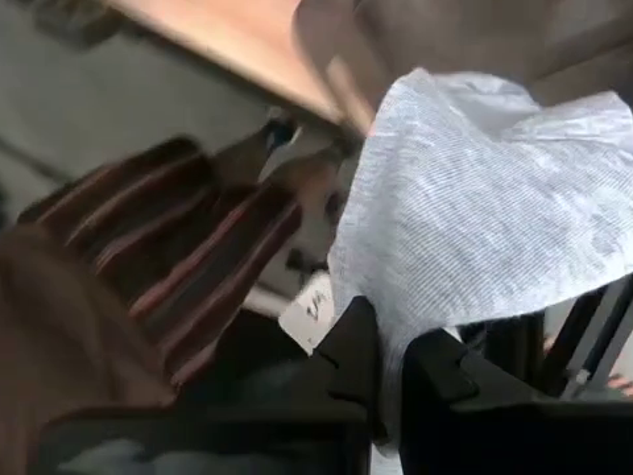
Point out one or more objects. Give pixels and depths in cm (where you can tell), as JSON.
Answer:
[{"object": "pale grey cloth", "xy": [507, 211], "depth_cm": 9.9}, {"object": "small white tag", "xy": [309, 317]}, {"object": "sheer brownish cloth", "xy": [150, 292]}]

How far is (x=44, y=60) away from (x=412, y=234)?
207.4 cm

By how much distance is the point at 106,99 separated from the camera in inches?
67.79

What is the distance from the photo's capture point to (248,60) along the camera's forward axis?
15.07 inches

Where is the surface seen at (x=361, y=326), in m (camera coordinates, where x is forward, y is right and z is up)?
(0.085, 0.009, -0.018)

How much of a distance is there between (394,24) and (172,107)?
1.456m

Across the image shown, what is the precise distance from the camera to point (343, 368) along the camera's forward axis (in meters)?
0.067

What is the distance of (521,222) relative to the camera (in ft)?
0.321

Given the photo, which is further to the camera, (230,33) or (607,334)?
(230,33)

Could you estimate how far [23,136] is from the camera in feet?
6.962

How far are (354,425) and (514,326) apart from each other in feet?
0.899

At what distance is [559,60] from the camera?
0.283 m

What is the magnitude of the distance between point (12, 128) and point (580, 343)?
98.97 inches

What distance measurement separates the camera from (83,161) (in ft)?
6.766

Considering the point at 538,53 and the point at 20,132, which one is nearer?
the point at 538,53

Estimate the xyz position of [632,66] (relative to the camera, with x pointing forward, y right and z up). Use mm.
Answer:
(268, 209, 113)

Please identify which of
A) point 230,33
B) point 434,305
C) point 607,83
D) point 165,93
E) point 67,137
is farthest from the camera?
point 67,137

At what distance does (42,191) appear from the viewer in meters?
2.390
